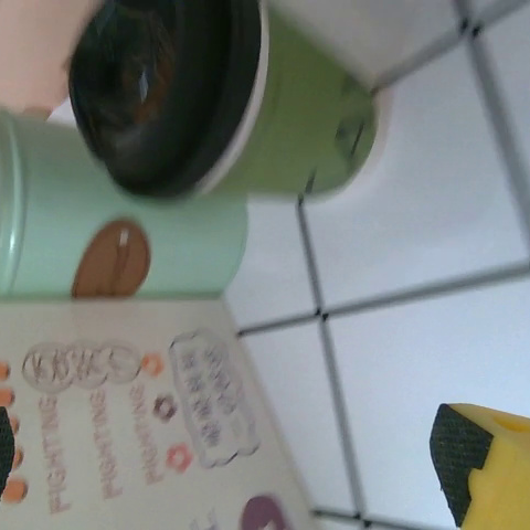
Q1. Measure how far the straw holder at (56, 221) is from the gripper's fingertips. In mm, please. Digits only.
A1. 136

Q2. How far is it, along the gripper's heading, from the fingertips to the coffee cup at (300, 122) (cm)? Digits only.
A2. 9.3

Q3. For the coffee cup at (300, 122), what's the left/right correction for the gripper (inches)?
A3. right 1.2

